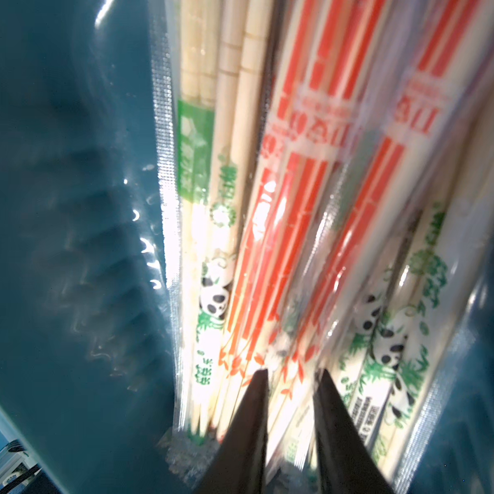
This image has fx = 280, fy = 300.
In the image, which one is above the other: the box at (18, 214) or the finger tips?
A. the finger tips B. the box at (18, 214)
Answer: B.
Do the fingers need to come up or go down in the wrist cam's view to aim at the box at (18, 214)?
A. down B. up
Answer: B.
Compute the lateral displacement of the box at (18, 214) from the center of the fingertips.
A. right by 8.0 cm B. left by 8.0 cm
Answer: B.
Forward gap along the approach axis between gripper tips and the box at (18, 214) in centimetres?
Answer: 1.3 cm.
